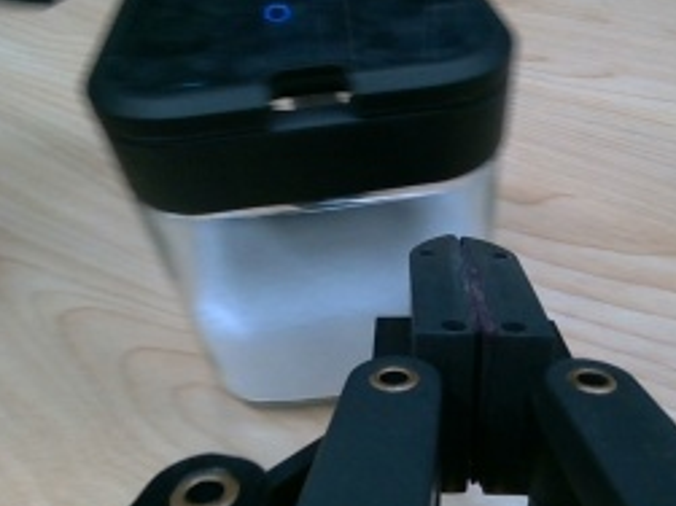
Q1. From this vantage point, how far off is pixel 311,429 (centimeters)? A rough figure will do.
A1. It's 15 cm away.

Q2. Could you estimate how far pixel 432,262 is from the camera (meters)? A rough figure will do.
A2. Estimated at 0.09 m.

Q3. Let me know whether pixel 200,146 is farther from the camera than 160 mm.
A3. No

